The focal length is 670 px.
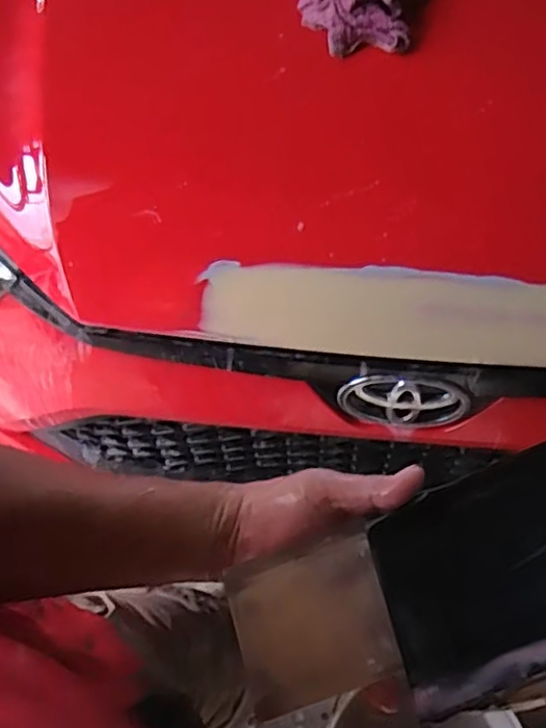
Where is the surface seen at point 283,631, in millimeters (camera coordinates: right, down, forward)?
(7, 152, 397)

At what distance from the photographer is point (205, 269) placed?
0.64 metres

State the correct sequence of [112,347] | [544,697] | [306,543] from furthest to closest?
[112,347] > [306,543] > [544,697]

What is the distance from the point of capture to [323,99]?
662mm

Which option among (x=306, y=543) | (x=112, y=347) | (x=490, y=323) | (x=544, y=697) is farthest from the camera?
(x=112, y=347)

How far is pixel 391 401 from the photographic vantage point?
2.278 feet

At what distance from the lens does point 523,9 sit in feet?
2.21

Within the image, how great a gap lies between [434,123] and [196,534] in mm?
455

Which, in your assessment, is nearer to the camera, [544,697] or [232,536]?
[544,697]

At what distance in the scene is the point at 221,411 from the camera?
761 mm

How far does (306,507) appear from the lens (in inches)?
16.22

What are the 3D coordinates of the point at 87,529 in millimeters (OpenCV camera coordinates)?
(-113, 101, 428)

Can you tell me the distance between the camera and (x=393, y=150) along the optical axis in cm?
63.7

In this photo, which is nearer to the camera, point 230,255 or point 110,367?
point 230,255

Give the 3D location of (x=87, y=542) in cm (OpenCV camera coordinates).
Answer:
(-11.3, 10.9, 42.9)

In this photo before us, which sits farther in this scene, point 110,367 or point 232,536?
point 110,367

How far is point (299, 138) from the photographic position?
2.150 ft

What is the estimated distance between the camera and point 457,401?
2.246ft

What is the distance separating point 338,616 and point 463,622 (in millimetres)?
70

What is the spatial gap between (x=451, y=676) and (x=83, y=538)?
0.751ft

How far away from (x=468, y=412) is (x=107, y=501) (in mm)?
410

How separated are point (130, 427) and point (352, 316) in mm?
355

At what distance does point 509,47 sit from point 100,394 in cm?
58.2
